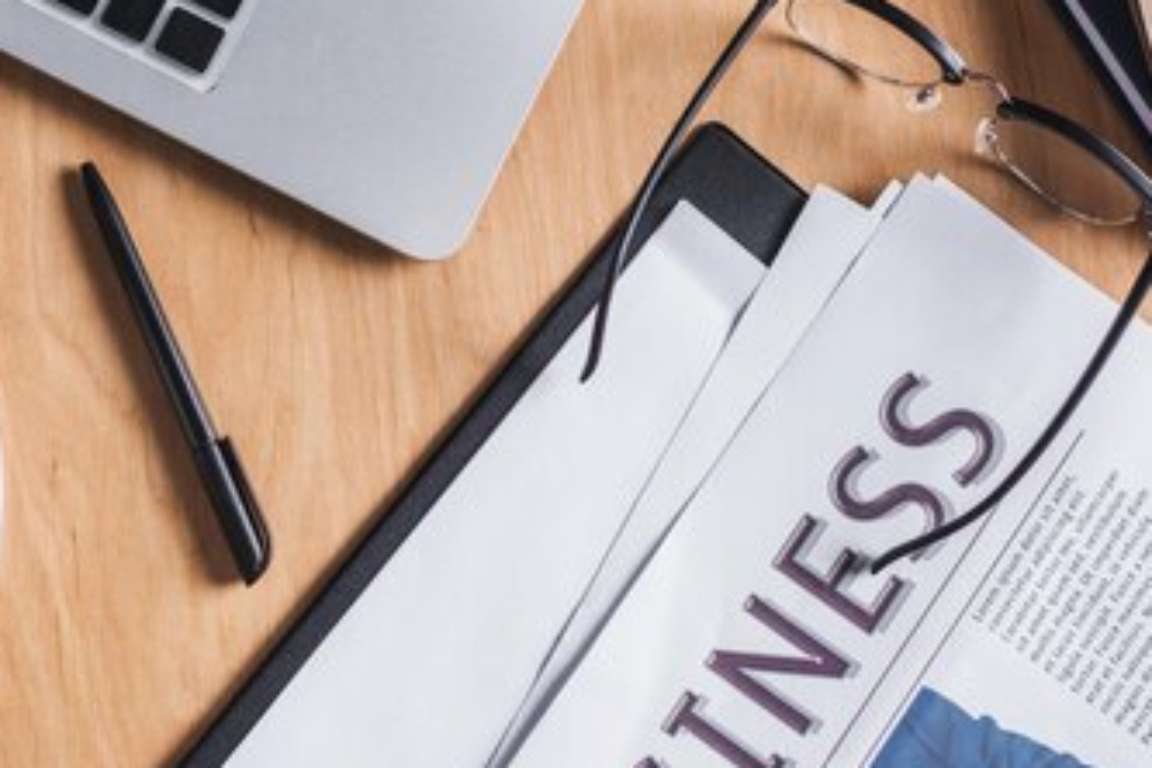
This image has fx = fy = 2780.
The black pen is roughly 1 centimetre across.
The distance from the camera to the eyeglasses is 93 centimetres.
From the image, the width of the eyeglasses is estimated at 16 centimetres.
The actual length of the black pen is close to 15 centimetres.
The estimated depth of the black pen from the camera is 91 centimetres.
